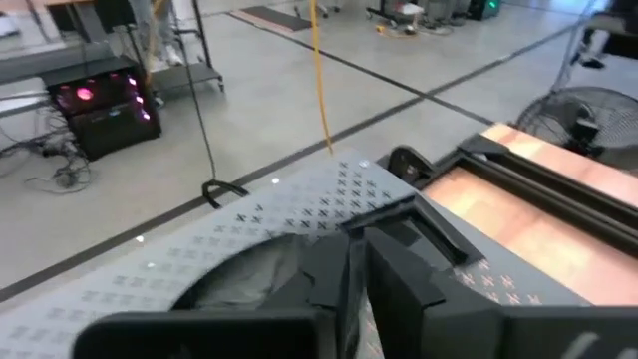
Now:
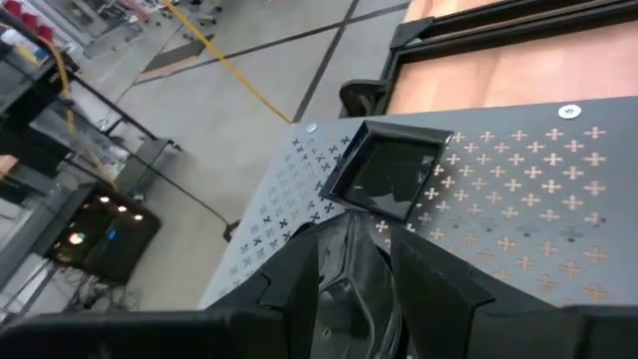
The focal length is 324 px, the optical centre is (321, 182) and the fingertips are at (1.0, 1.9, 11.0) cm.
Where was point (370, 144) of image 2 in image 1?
[405, 214]
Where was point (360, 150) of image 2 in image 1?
[396, 213]
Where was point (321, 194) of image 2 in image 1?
[340, 225]
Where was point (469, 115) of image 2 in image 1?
[502, 253]
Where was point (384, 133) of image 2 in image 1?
[423, 214]
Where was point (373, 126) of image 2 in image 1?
[418, 202]
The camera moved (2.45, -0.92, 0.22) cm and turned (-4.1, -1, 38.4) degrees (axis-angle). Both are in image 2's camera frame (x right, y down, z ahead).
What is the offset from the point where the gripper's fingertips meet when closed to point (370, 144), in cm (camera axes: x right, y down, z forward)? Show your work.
In image 1: (405, 214)
Lens distortion: small
Corrected for the turn = (405, 214) rotated by (4.1, 1, -38.4) degrees = (405, 131)
Parallax in x = 405 - 370 = 35 px
Pixels from centre = 405 - 321 = 84 px
Depth = (focal length * move right - pixels from centre * move ahead) / parallax = (324 * 2.45 - 84 * 0.22) / 35 = (793.8 - 18.48) / 35 = 775.32 / 35 = 22.2 cm
Right of the camera = (x - centre x) * depth / focal length = (370 - 321) * 22.2 / 324 = 3.4 cm
Down from the camera = (y - centre y) * depth / focal length = (144 - 182) * 22.2 / 324 = -2.6 cm
From the fingertips = (right, down, depth) - fingertips = (3.4, -2.6, 22.2) - (1.0, 1.9, 11.0) = (2.4, -4.5, 11.2) cm
Would the fingertips close on that exact spot? no
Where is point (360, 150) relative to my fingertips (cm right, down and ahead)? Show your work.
In image 1: (396, 213)
Lens distortion: small
Corrected for the turn = (396, 213) rotated by (4.1, 1, -38.4) degrees = (397, 136)
Parallax in x = 397 - 360 = 37 px
Pixels from centre = 397 - 321 = 76 px
Depth = (focal length * move right - pixels from centre * move ahead) / parallax = (324 * 2.45 - 76 * 0.22) / 37 = (793.8 - 16.72) / 37 = 777.08 / 37 = 21.0 cm
Right of the camera = (x - centre x) * depth / focal length = (360 - 321) * 21.0 / 324 = 2.5 cm
Down from the camera = (y - centre y) * depth / focal length = (150 - 182) * 21.0 / 324 = -2.1 cm
From the fingertips = (right, down, depth) - fingertips = (2.5, -2.1, 21.0) - (1.0, 1.9, 11.0) = (1.5, -4.0, 10.0) cm
Would the fingertips close on that exact spot? no
